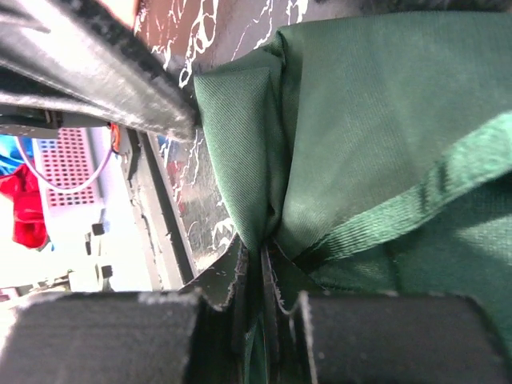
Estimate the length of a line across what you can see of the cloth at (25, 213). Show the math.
True span ~ 16.1 cm
Endpoints: (14, 171), (35, 248)
Apparent span = sqrt((35 - 14)**2 + (248 - 171)**2) = 80 px
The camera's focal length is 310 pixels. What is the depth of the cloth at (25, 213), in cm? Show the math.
Distance = focal length * true span / apparent span = 310 * 16.1 / 80 = 62.4 cm
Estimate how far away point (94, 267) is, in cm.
94.5
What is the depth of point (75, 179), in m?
0.650
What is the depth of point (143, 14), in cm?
27.0
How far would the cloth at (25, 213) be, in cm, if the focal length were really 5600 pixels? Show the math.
Distance = focal length * true span / apparent span = 5600 * 16.1 / 80 = 1127.0 cm
